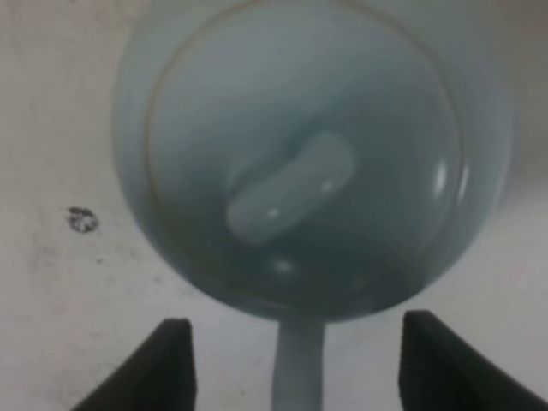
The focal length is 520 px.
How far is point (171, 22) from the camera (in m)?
0.143
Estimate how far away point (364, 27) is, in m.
0.138
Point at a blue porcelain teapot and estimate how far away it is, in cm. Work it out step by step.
Location: (308, 163)
Edges: (130, 205), (491, 205)
Span in pixels = 491 - 130 = 361 px
Actual span ≈ 10.9 cm
Depth = focal length × actual span / span in pixels = 520 × 10.9 / 361 = 15.7 cm
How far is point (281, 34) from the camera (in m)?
0.140
